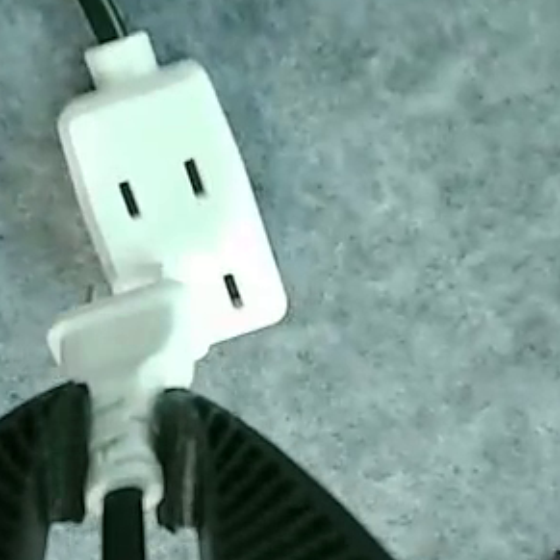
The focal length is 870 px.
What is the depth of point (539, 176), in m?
0.17
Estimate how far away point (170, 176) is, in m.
0.15
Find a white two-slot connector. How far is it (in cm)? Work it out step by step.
Location: (152, 156)
Edges: (114, 43), (214, 342)
Apparent span = √((214 - 114)² + (342 - 43)²) = 315 px
Physical span ≈ 5.6 cm
Distance from the camera = focal length · physical span / apparent span = 870 · 5.6 / 315 = 15.5 cm
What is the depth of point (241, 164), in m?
0.15
